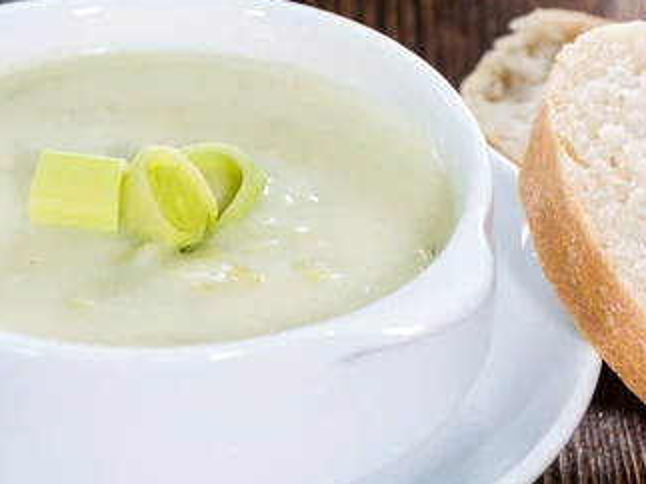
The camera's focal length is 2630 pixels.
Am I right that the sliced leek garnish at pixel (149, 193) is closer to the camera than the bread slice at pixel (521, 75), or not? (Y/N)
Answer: Y.
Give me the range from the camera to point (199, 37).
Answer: Approximately 47.9cm.
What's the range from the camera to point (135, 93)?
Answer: Depth: 46.9cm.
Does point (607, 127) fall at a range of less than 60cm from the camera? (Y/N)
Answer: Y.
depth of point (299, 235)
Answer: It's 43.7cm away.
